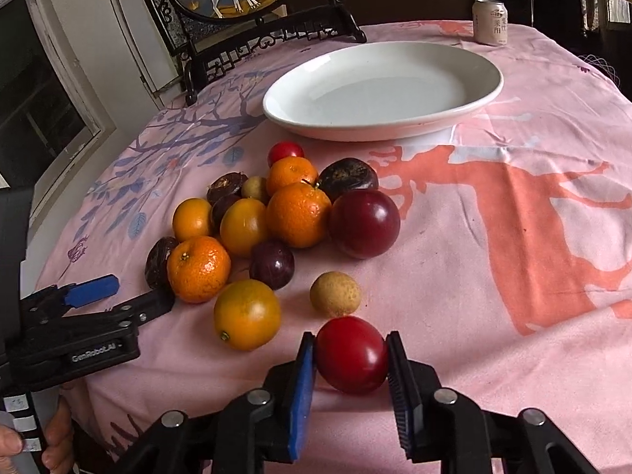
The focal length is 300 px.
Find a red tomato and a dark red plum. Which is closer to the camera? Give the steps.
Red tomato: at (352, 353), depth ≈ 10.5 cm
Dark red plum: at (365, 223), depth ≈ 15.2 cm
Comparison: 10.5 < 15.2
Closer to the camera: red tomato
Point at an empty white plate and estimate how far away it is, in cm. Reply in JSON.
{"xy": [382, 90], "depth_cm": 28.8}
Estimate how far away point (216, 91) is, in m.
0.469
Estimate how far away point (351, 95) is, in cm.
29.3
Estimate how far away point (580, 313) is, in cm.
12.4
